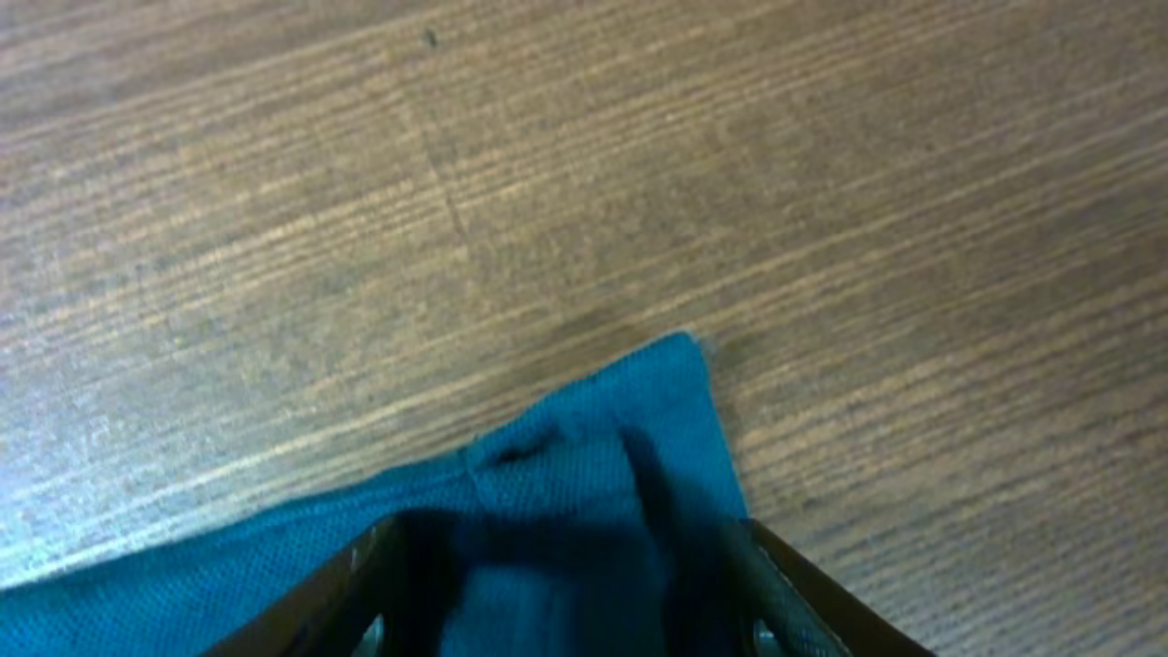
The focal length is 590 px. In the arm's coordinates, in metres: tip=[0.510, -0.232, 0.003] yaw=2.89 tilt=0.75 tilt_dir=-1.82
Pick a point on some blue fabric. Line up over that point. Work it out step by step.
Blue fabric: pixel (581, 499)
Going straight down, the gripper lands at: (577, 542)
Error right in the picture ≈ 0.000 m
Error up in the picture ≈ 0.007 m
Picture right, in the arm's axes = (cos(yaw), sin(yaw)) = (cos(2.89), sin(2.89)) = (-0.969, 0.249)
Picture up, in the arm's axes = (-sin(yaw), cos(yaw)) = (-0.249, -0.969)
Move = error right × picture right + error up × picture up = 0.000 × (-0.969, 0.249) + 0.007 × (-0.249, -0.969) = (-0.002, -0.007) m
New position = tip + move = (0.510, -0.232) + (-0.002, -0.007) = (0.508, -0.239) m
Distance to move = √((-0.002)² + (-0.007)²) = 0.007 m
Lined up before the move (within 0.02 m)? 0.007 < 0.02, so yes
